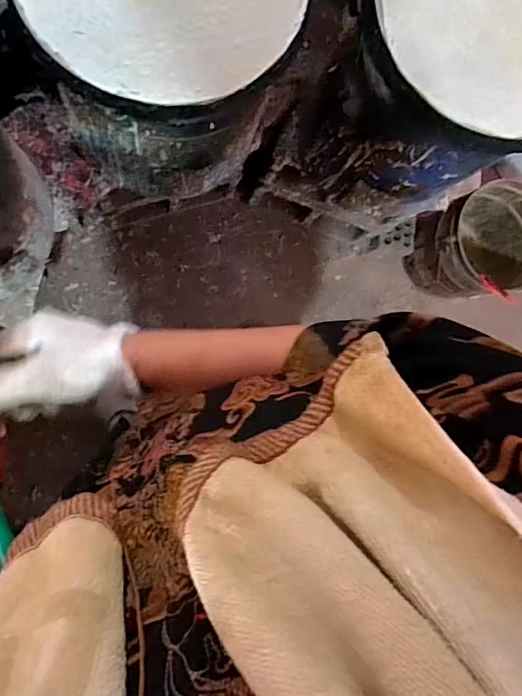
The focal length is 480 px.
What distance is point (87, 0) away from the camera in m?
0.551

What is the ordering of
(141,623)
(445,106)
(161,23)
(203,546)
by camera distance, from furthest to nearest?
(445,106) → (161,23) → (141,623) → (203,546)

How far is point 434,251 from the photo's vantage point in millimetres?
1307

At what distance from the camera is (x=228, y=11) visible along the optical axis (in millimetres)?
585

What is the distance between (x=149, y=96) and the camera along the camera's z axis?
57.0cm

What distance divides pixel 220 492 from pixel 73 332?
202 mm

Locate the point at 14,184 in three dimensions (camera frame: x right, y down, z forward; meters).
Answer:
(-0.379, -0.253, 0.698)

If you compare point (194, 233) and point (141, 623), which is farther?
point (194, 233)

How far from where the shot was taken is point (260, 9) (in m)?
0.593

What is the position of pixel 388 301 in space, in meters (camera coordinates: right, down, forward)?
(0.390, -0.150, 1.500)

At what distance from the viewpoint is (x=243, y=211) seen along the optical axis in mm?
1417

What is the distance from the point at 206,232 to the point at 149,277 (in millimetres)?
221

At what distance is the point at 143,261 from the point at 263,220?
38.2 centimetres

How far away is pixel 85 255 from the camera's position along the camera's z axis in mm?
1402

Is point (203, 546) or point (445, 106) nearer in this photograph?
point (203, 546)

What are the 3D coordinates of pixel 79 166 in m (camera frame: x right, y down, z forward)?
(-0.362, -0.364, 0.909)

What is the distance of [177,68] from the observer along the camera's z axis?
576mm

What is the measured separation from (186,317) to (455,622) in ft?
4.468

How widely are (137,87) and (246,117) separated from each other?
0.216 m

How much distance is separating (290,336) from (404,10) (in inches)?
21.08

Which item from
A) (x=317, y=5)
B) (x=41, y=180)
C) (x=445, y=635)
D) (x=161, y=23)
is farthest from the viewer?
(x=317, y=5)

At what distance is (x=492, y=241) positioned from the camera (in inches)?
56.27

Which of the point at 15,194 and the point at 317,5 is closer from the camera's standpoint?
the point at 15,194
